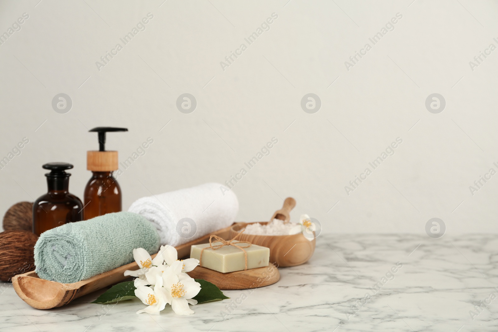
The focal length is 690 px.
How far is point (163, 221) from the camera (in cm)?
92.7
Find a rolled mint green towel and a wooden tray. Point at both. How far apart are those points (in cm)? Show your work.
Rolled mint green towel: at (92, 246), depth ≈ 78.7 cm
Wooden tray: at (76, 289), depth ≈ 77.7 cm
Offset in the image plane ≈ 5.1 cm
Depth offset = 78.7 − 77.7 = 1.0 cm
Straight-line distance = √(offset in the image plane² + depth offset²) = √(5.1² + 1.0²) = 5.2 cm
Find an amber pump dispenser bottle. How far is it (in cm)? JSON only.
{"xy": [102, 179], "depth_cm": 97.1}
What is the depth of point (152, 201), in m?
0.926
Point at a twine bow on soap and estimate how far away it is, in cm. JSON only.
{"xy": [227, 243], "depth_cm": 88.5}
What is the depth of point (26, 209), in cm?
99.1
